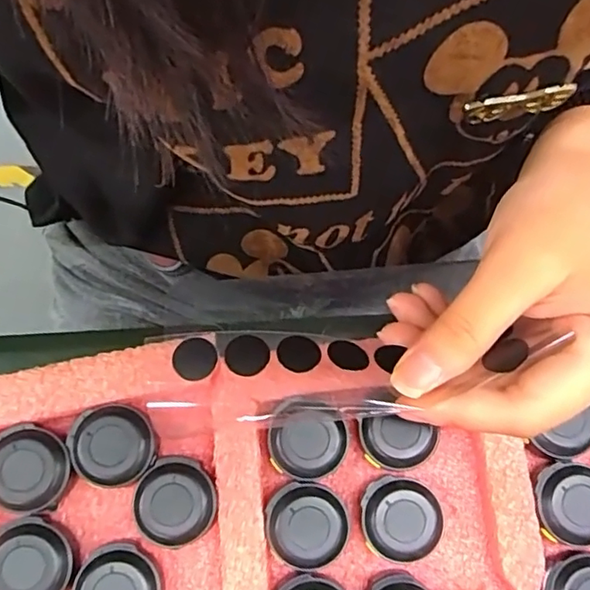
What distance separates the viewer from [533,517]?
0.648 feet

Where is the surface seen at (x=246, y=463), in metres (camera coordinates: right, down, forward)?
(-0.017, 0.061, 0.200)

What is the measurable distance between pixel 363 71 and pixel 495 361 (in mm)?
94

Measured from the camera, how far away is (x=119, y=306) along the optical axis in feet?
1.326

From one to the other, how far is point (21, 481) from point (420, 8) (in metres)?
0.194

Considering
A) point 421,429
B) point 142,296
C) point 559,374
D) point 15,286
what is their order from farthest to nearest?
1. point 15,286
2. point 142,296
3. point 421,429
4. point 559,374

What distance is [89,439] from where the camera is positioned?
199 millimetres

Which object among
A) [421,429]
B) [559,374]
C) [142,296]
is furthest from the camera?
[142,296]

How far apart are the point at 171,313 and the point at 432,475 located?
0.244 meters

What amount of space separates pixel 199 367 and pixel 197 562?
0.079 metres

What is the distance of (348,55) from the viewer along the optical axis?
16.8 cm

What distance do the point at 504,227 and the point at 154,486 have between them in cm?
14.3

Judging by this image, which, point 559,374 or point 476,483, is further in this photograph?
point 476,483

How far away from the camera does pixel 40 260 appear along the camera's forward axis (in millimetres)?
1073

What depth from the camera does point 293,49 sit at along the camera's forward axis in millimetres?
165

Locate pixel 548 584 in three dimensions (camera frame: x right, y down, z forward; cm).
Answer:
(8.9, 10.2, 19.1)

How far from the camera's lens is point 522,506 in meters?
0.198

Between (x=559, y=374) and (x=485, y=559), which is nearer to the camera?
(x=559, y=374)

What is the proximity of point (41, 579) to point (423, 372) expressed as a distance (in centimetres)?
14.4

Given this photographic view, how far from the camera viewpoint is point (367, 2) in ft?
0.519

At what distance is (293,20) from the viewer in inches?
6.26

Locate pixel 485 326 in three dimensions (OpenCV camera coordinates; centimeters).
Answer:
(5.5, 0.9, 16.4)

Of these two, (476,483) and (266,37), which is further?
(476,483)
